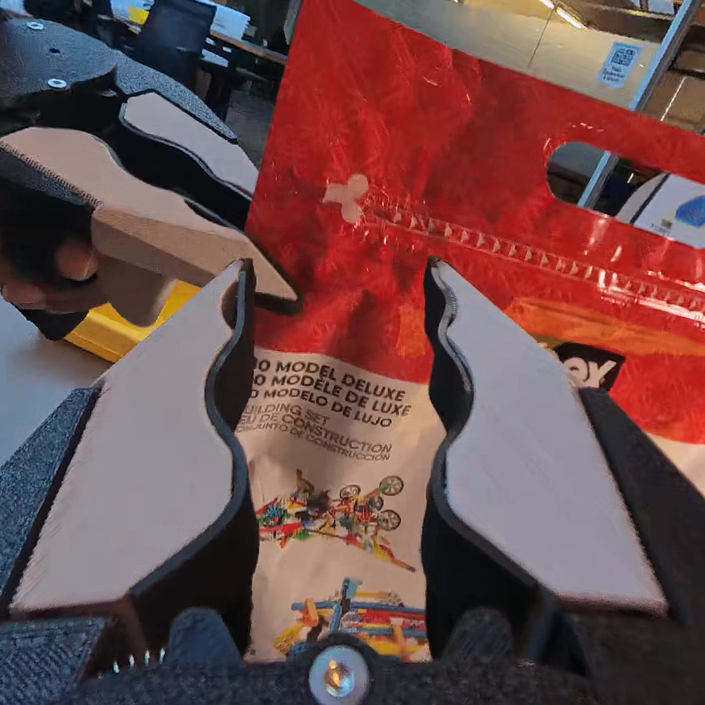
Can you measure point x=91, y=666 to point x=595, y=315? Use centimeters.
Roughly 17.0 cm.
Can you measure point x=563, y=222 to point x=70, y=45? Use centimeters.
Roughly 19.0 cm.
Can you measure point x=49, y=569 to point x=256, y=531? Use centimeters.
Roughly 3.1 cm.
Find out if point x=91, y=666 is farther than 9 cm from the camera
No
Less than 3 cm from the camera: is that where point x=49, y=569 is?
No
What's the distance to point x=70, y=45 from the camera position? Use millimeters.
About 200 mm.
